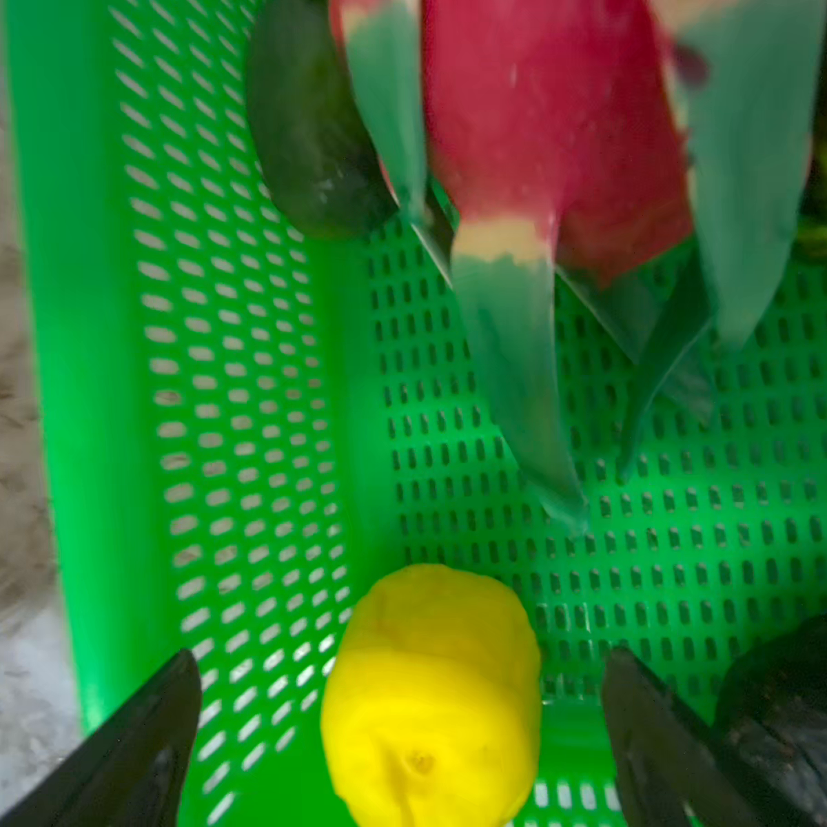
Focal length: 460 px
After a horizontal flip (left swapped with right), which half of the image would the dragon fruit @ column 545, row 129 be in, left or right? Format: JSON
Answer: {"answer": "left"}
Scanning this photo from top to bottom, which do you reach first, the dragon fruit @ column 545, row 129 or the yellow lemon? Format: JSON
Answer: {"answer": "the dragon fruit"}
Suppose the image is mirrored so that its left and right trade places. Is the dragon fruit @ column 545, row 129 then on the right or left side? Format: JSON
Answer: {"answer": "left"}
